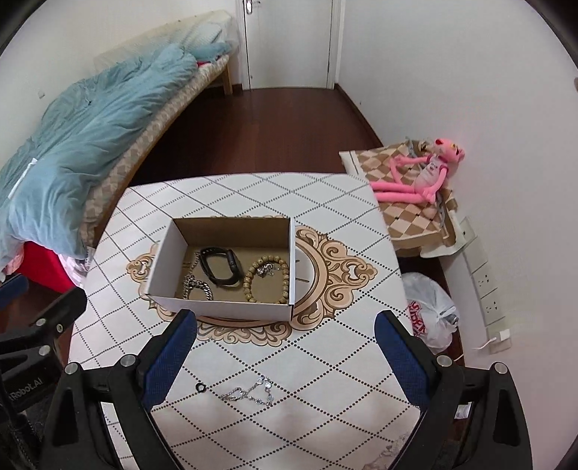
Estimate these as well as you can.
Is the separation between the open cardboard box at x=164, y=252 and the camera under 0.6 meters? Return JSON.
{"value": true}

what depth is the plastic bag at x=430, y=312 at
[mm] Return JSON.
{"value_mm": 557}

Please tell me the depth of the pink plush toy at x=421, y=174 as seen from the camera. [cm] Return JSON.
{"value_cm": 70.9}

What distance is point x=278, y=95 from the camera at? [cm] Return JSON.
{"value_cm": 189.0}

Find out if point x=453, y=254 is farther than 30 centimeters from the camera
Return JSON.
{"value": true}

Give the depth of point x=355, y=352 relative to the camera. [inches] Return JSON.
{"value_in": 10.4}

